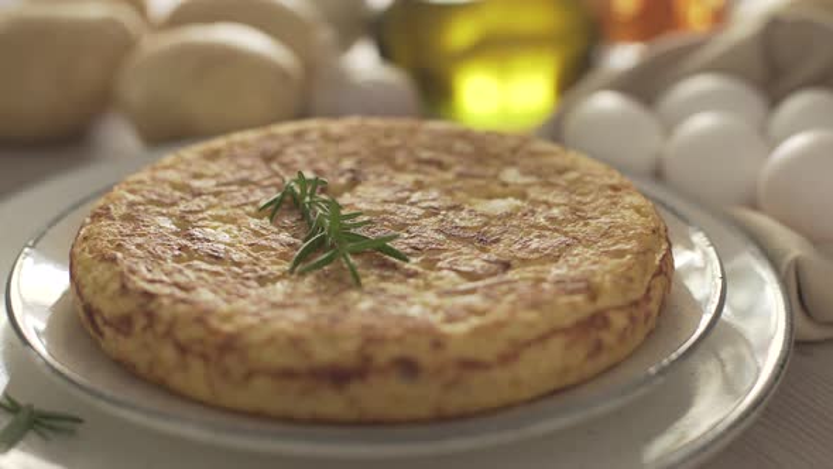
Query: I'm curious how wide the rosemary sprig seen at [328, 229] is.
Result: ~29 mm.
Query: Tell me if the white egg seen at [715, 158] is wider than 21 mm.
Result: Yes.
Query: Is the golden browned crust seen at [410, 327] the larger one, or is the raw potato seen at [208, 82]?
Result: The golden browned crust.
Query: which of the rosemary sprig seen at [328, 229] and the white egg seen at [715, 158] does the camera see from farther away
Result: The white egg.
